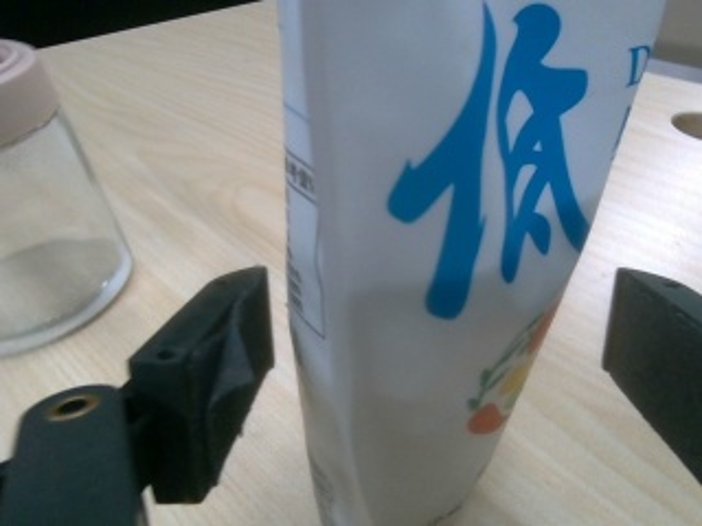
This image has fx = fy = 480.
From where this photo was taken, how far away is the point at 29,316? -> 185 millimeters
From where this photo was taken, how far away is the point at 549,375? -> 159 millimeters
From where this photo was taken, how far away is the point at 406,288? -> 60 millimeters
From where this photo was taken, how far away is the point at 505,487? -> 132 millimeters
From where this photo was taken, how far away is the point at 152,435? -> 67 millimeters
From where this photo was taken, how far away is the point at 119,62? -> 464 millimeters
